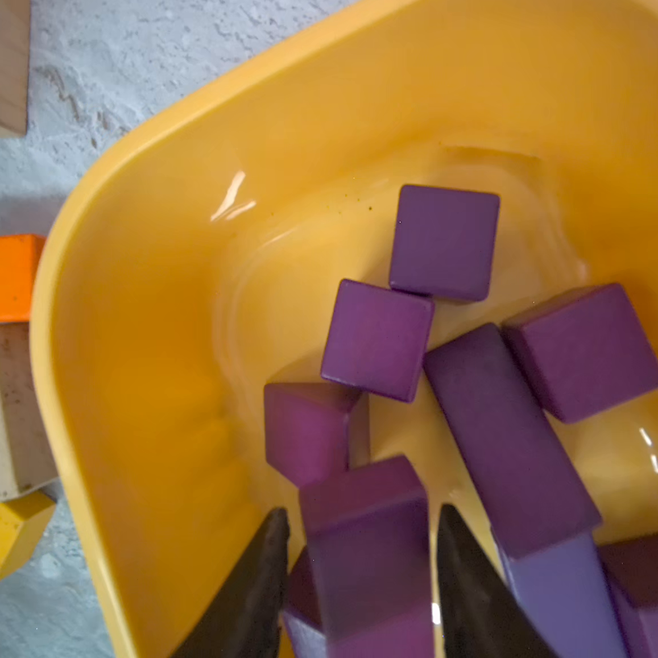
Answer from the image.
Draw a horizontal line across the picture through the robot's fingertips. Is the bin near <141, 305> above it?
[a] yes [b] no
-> a
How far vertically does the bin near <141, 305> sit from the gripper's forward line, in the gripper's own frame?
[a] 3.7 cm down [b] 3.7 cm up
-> b
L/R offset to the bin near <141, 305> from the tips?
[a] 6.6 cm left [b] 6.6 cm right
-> a
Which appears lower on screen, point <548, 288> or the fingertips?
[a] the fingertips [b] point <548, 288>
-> a
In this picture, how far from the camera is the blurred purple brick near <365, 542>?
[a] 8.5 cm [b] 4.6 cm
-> a
